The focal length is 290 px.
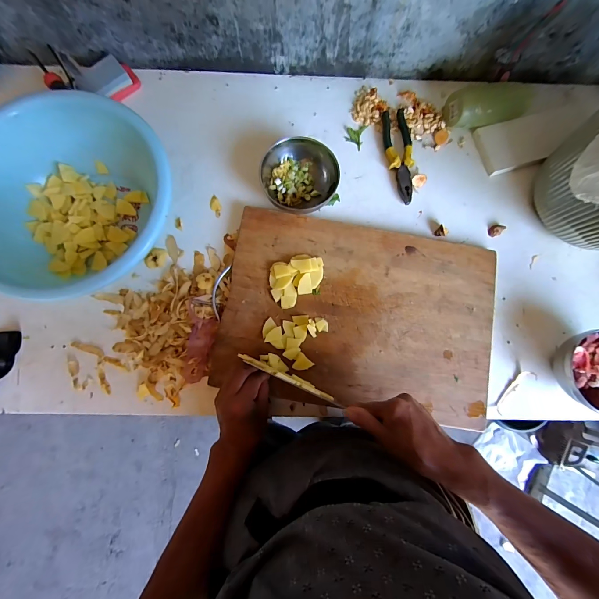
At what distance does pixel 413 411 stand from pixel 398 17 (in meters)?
0.657

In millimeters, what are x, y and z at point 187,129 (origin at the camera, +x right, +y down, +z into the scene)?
(-221, -335, 577)

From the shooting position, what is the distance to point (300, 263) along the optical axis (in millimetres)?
520

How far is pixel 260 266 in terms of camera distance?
53.0 centimetres

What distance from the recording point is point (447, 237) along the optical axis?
0.572 metres

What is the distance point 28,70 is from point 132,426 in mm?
1207

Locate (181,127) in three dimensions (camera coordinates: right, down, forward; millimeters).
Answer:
(-232, -338, 575)

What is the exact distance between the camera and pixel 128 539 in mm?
1202

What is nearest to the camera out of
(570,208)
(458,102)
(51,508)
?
(570,208)

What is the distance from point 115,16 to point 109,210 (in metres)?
0.336

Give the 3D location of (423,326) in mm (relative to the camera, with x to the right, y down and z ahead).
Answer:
(224, 48, 529)

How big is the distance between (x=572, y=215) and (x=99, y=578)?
1.917m

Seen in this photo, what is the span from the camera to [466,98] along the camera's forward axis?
0.547 metres

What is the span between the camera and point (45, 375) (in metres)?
0.520

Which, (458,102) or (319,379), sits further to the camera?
(458,102)

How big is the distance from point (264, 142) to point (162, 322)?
409 millimetres

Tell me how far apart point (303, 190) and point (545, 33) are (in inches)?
20.49

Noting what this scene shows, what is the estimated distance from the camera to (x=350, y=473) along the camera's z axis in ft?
1.096

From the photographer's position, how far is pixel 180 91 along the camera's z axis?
59.8cm

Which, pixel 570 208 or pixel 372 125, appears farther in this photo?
pixel 372 125

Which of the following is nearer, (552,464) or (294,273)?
(294,273)

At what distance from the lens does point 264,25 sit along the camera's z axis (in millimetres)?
530

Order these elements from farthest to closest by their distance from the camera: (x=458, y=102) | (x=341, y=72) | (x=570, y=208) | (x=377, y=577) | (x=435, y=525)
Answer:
(x=341, y=72) → (x=458, y=102) → (x=570, y=208) → (x=435, y=525) → (x=377, y=577)
